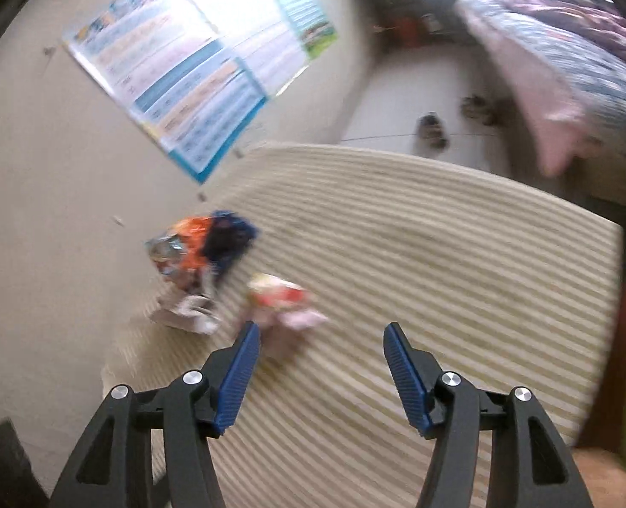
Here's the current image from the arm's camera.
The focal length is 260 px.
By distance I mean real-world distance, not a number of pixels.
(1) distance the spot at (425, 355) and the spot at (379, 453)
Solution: ~4.3 inches.
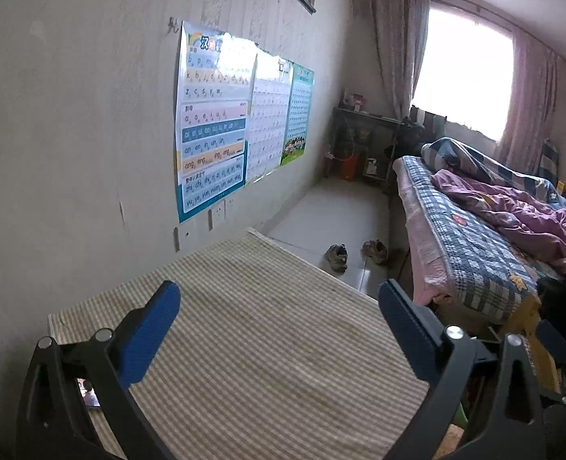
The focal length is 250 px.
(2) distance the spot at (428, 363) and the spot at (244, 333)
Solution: ~13.9 inches.
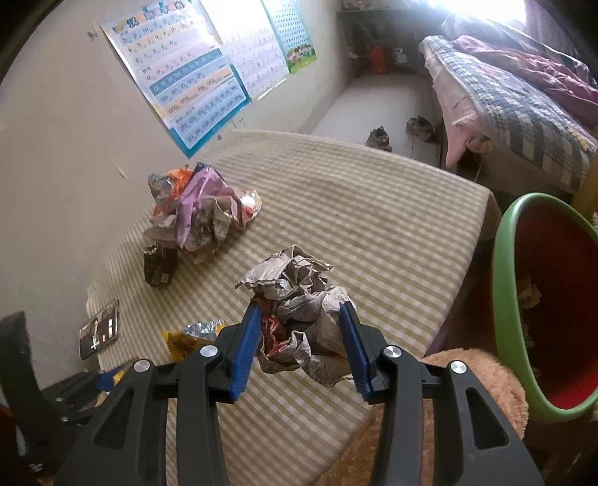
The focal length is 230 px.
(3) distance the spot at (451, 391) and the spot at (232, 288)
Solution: ~8.9 inches.
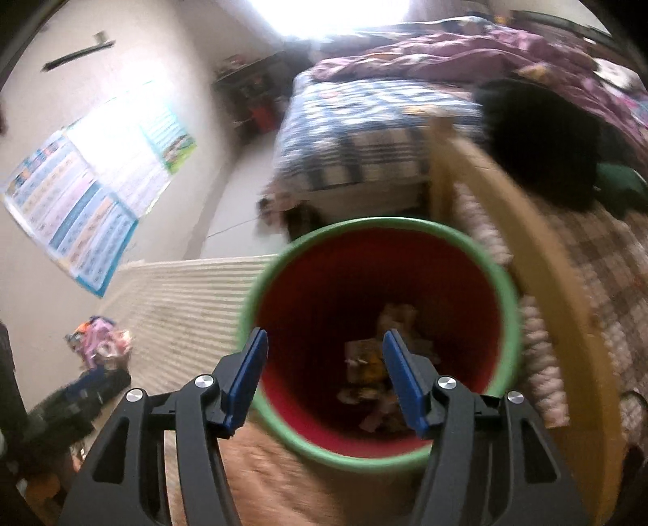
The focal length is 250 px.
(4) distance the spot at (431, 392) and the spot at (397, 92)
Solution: ~26.7 inches.
